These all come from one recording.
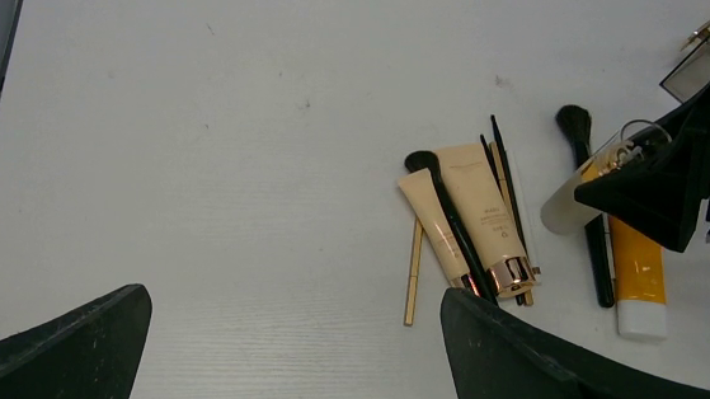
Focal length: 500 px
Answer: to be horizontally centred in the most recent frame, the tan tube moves left.
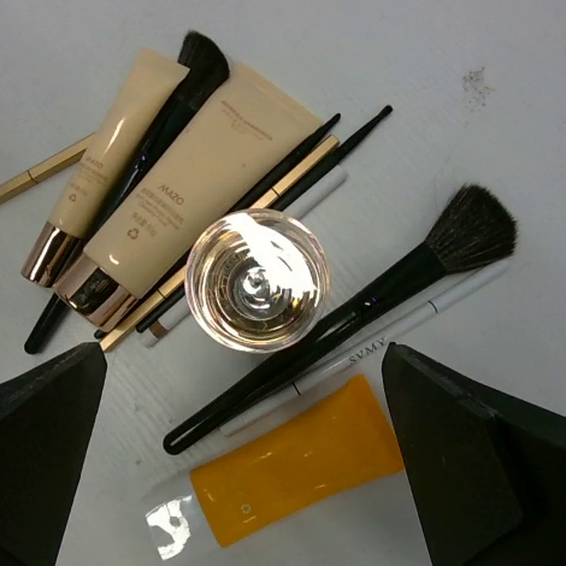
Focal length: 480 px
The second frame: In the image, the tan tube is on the left.
